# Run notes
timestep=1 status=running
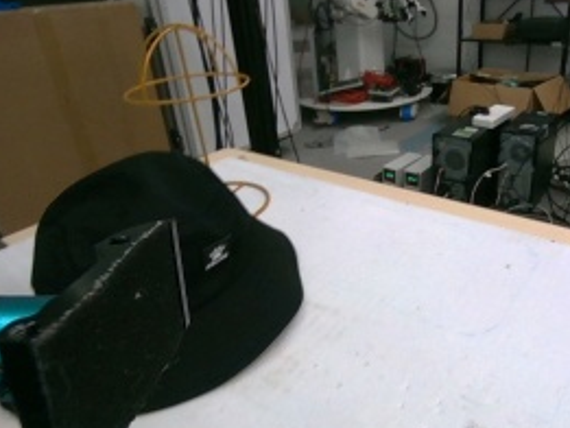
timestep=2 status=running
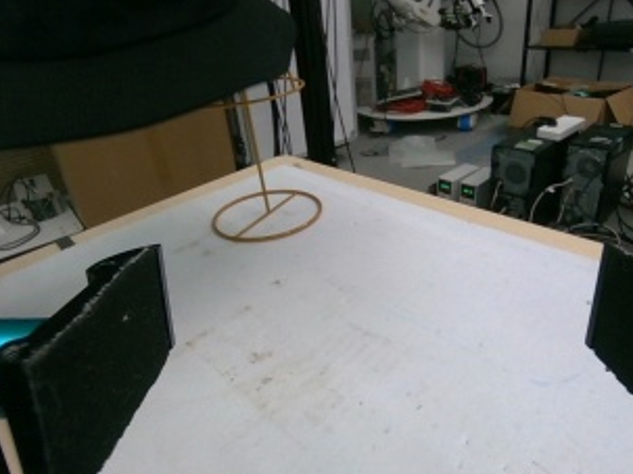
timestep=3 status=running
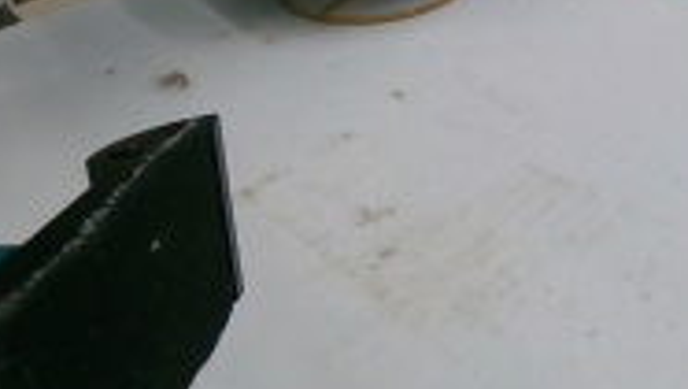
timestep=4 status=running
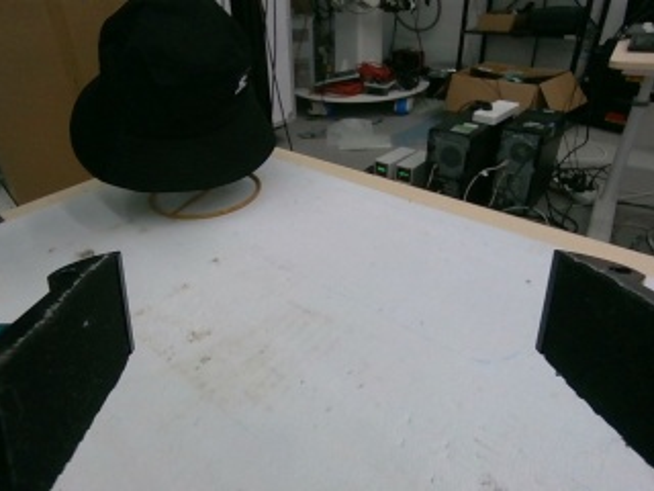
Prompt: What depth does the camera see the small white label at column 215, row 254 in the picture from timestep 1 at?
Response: ~0.43 m.

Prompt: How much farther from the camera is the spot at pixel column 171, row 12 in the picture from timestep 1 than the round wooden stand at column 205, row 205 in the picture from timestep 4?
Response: 1.61 m.

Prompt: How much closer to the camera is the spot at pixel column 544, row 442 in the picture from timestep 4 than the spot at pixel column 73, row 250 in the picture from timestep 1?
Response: 0.11 m.

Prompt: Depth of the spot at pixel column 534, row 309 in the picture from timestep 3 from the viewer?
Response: ~0.36 m.

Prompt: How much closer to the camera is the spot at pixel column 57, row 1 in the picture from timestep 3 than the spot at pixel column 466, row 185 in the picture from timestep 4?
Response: 1.04 m.

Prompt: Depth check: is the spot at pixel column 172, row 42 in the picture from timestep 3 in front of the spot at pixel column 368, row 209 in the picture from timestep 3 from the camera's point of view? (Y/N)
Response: N.

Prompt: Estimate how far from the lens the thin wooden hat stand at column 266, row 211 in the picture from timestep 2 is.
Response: ~0.67 m.

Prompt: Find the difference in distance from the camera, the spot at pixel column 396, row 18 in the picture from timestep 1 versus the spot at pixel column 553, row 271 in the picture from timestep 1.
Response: ~2.83 m.

